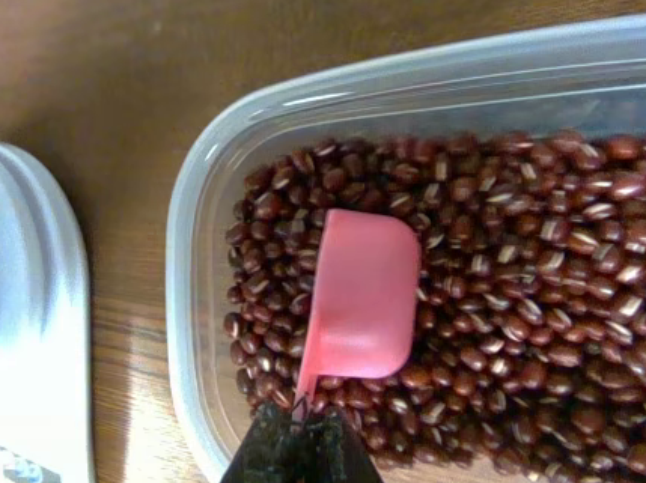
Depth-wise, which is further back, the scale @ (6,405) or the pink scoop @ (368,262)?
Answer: scale
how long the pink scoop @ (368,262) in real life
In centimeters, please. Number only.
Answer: 3.9
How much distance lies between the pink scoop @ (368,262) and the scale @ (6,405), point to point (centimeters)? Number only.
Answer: 26.5
